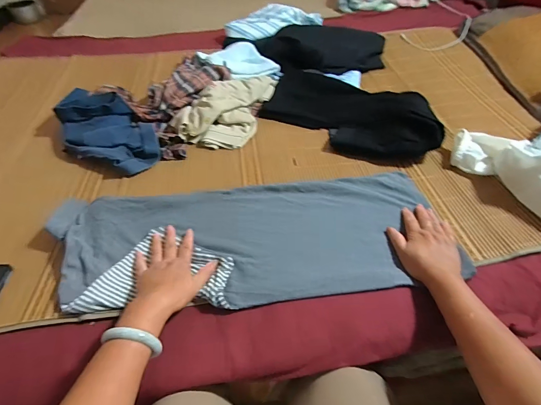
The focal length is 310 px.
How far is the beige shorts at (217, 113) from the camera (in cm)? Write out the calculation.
Endpoints: (193, 144), (270, 77)
Actual span ~ 27.1 cm
Apparent span = sqrt((270 - 193)**2 + (144 - 77)**2) = 102 px
Distance = focal length * actual span / apparent span = 310 * 27.1 / 102 = 82.4 cm
